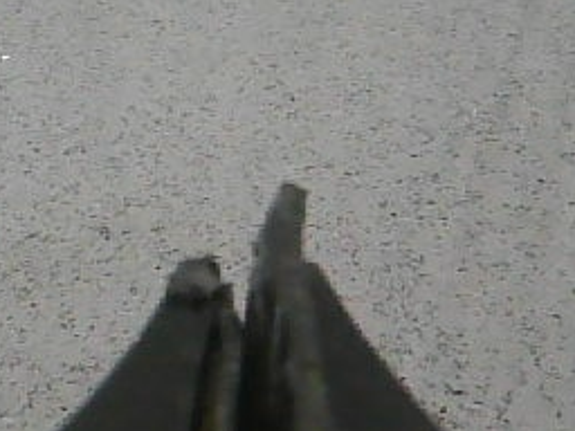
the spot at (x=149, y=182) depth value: 46.3 cm
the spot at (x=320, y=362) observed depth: 9.5 cm
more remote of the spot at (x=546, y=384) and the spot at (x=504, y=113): the spot at (x=504, y=113)
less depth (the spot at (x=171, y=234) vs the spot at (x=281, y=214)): the spot at (x=281, y=214)
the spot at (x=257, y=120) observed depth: 50.1 cm
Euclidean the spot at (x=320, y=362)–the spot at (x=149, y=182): 37.4 cm
